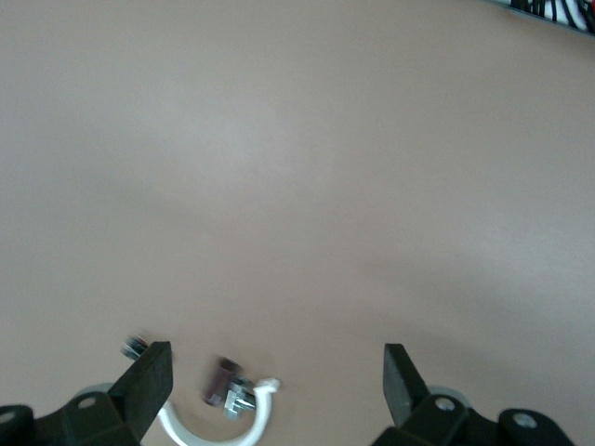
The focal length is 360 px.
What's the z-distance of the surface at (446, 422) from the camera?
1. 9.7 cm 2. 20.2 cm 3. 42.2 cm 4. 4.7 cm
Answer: 1.
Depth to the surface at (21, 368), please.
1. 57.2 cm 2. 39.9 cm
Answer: 1.
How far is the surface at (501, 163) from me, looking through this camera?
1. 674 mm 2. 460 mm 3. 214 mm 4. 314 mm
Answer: 2.
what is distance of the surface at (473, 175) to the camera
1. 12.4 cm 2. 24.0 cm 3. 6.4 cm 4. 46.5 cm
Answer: 4.
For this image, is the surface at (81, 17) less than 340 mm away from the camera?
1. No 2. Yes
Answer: 1.
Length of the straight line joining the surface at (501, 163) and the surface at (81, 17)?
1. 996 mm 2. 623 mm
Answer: 2.
